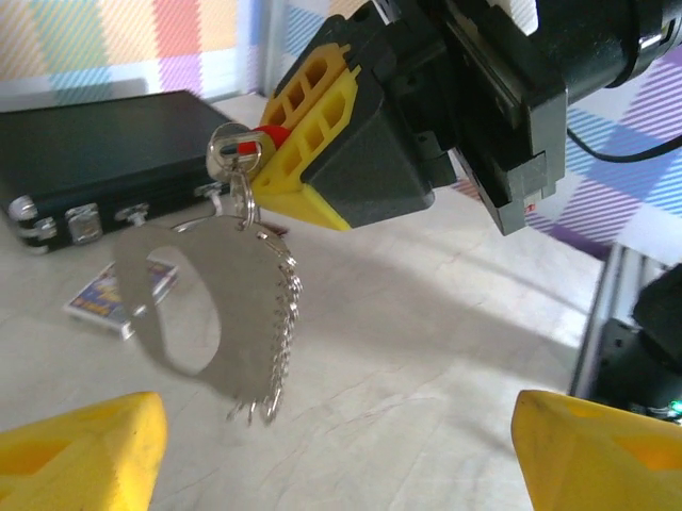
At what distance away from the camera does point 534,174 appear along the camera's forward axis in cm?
12.2

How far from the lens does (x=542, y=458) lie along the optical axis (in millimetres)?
82

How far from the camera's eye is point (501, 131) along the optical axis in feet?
0.404

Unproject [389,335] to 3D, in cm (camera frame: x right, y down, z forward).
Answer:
(5.6, 8.1, 42.8)

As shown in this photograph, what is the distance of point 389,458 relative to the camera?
1.085ft

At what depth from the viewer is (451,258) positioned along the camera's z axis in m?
0.552

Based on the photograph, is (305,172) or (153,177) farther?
(153,177)

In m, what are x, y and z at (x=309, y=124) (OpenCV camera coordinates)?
(-0.009, -0.045, 0.142)

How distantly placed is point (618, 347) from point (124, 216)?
21.88 inches

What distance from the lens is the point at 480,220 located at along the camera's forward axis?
2.090ft

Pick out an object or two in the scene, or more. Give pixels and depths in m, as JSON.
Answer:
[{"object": "key", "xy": [266, 136], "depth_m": 0.150}]

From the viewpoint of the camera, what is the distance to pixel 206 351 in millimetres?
372

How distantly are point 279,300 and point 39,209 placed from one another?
0.340 metres

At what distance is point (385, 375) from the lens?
0.391 m

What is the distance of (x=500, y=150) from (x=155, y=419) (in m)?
0.114

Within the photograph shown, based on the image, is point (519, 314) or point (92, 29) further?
point (92, 29)

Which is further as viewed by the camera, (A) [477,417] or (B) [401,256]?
(B) [401,256]

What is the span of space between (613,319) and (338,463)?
0.390m
